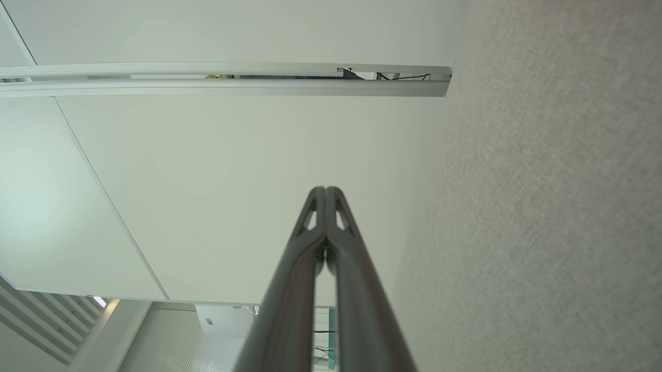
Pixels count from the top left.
Prompt: From the camera, how far is the spot at (x=556, y=305)?
Response: Around 157 mm.

Prompt: Work out which of the spot at (x=495, y=173) and the spot at (x=256, y=123) is closer to the camera.
Response: The spot at (x=495, y=173).

Prompt: Is the spot at (x=592, y=167) out past 70 mm from the camera?
Response: Yes.

Prompt: Which of the spot at (x=522, y=189) and the spot at (x=420, y=308) is at the front, depth-wise?
Response: The spot at (x=522, y=189).

